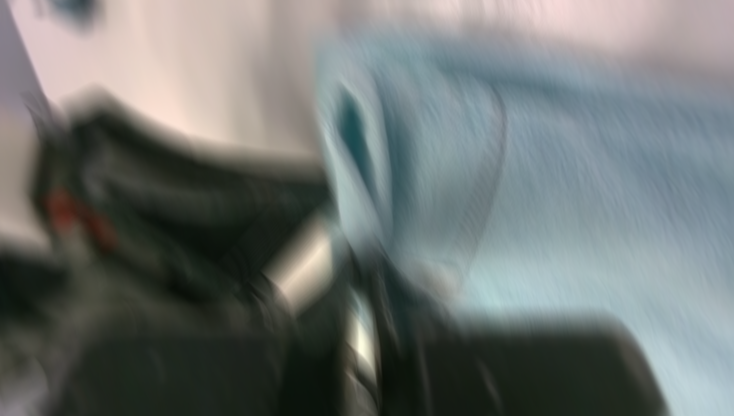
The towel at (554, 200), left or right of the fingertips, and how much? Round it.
Right: 7 centimeters
